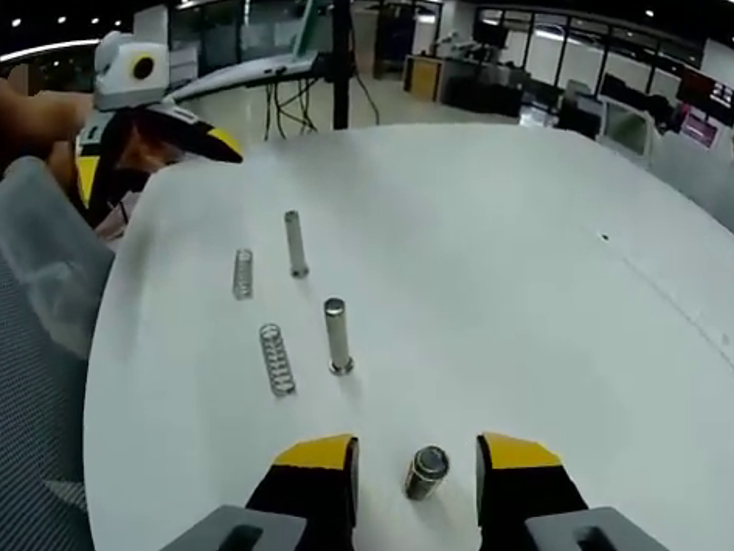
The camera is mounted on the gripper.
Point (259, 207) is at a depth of 39.1 cm.
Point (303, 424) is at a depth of 18.1 cm.
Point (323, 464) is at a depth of 8.2 cm.
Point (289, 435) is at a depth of 17.5 cm.
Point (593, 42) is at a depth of 345.7 cm.
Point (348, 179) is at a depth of 45.2 cm.
